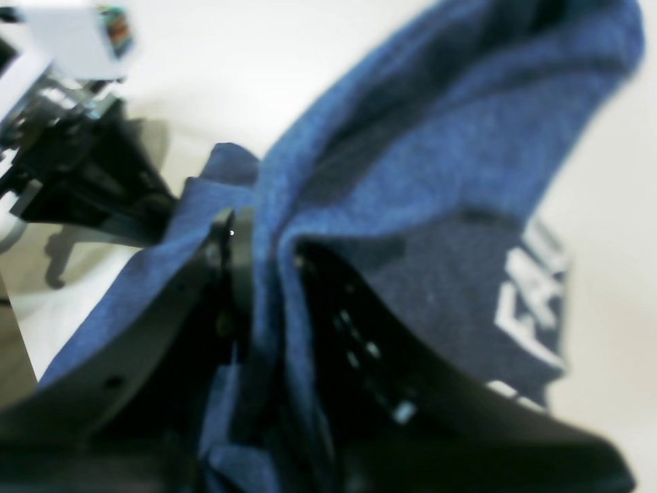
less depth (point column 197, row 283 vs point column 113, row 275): Point column 197, row 283
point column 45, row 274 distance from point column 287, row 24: 22cm
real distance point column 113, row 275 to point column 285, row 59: 17cm
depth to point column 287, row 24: 24cm
